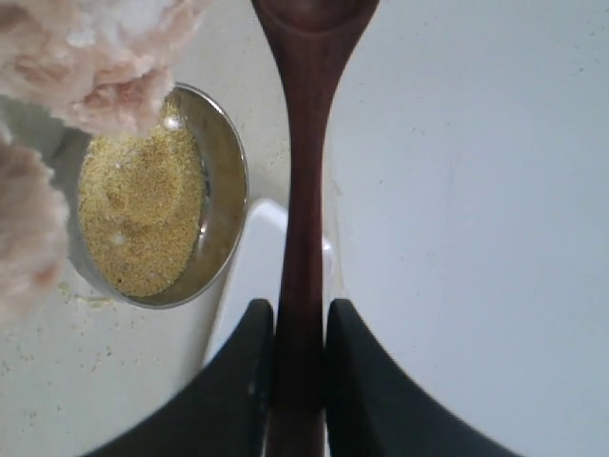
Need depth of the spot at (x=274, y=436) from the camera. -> 9.7 cm
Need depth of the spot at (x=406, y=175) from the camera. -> 55.0 cm
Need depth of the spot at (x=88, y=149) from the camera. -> 24.3 cm
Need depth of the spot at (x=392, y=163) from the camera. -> 55.5 cm
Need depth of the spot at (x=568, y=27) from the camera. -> 41.8 cm
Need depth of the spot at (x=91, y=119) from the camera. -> 18.6 cm
